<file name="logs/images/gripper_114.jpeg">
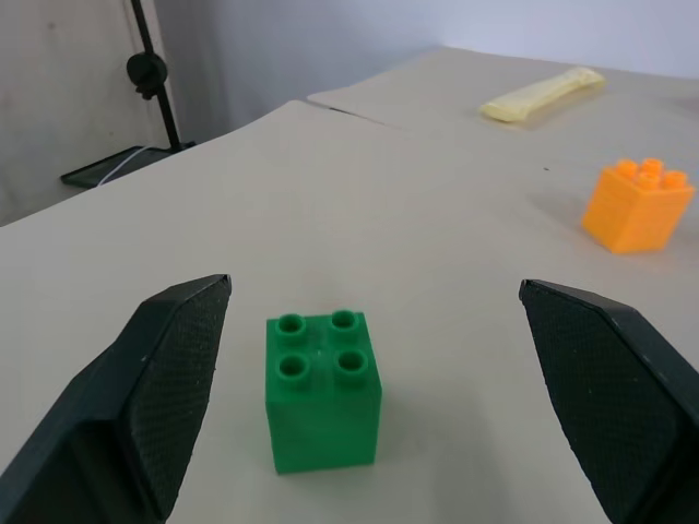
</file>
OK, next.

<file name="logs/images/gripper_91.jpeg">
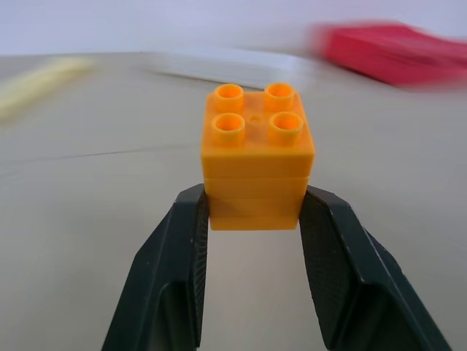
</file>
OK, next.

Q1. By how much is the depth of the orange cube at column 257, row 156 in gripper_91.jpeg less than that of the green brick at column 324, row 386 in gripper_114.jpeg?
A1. 3.7 centimetres

